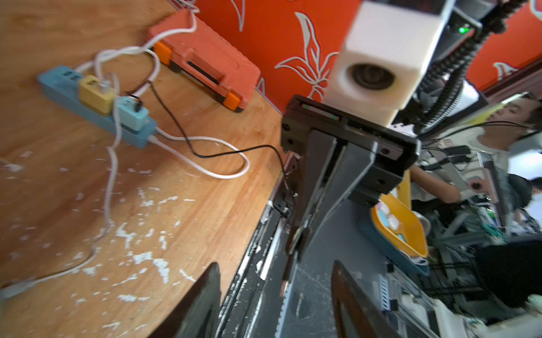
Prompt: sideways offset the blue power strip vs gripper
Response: 13.4in left.

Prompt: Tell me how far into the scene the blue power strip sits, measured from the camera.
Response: About 11.8in.

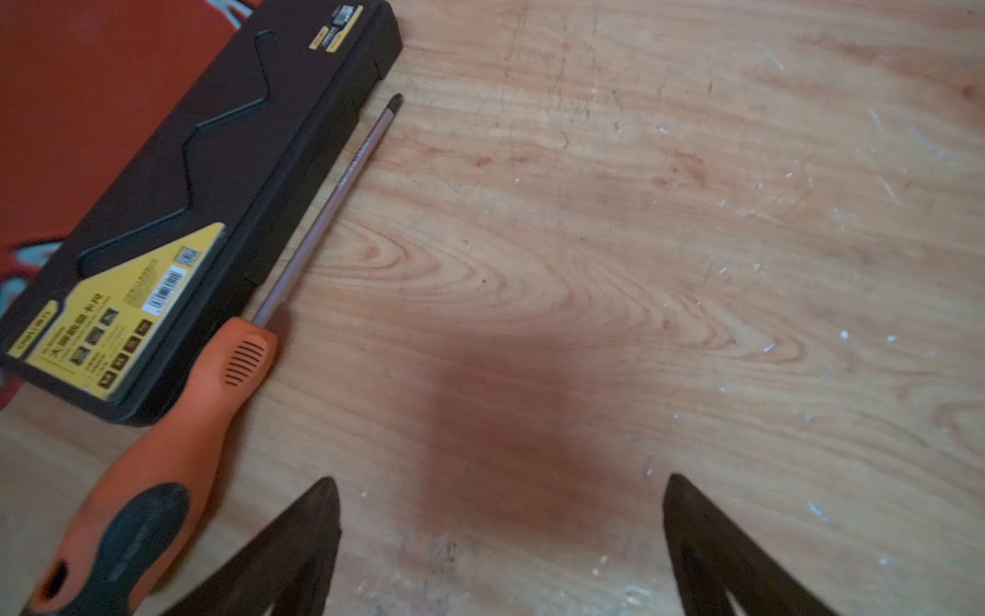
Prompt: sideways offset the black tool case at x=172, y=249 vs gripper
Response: 6.0in left.

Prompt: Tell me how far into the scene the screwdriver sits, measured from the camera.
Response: About 4.7in.

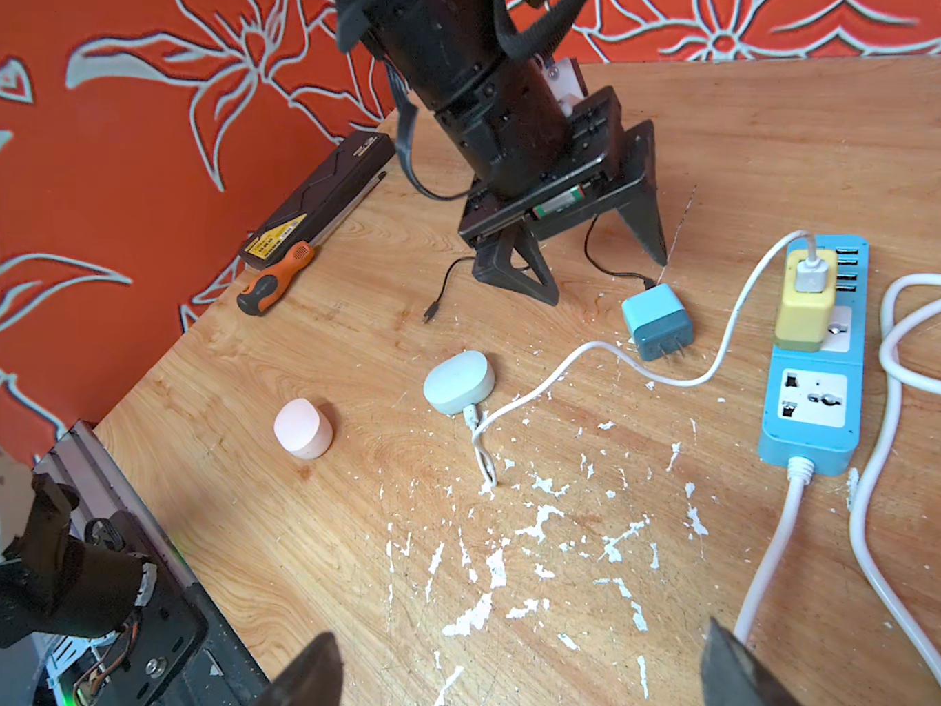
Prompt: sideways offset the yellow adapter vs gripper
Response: 6.3in right.

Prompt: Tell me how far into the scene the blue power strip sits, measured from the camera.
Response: About 11.1in.

